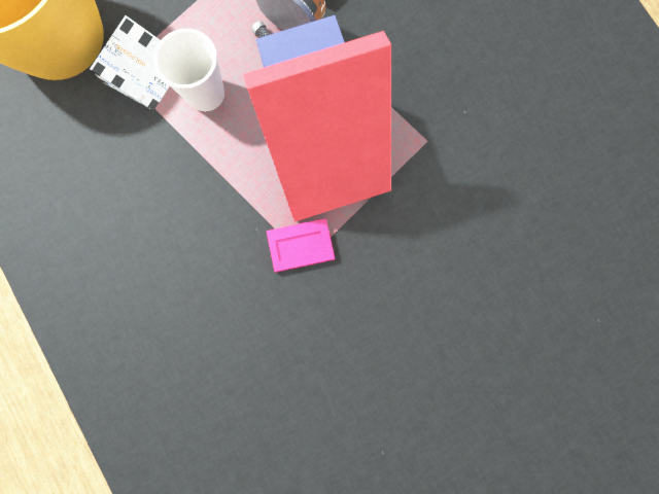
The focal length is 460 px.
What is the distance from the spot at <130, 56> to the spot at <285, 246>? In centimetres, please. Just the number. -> 31.0
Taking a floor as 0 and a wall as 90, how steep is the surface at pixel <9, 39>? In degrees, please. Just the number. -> 88
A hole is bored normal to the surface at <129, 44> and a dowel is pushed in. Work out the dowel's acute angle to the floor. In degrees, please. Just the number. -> 64
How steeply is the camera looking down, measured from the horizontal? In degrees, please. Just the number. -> 83
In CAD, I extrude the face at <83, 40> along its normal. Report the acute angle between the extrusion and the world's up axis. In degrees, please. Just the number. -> 79
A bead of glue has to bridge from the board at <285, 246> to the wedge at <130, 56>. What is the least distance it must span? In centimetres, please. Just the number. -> 21.8
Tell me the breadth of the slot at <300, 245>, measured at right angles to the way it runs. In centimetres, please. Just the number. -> 2.6
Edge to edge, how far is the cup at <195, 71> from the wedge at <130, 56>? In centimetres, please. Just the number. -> 2.2
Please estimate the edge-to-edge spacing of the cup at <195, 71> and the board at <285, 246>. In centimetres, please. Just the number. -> 17.4
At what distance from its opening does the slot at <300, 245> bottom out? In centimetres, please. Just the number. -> 0.4
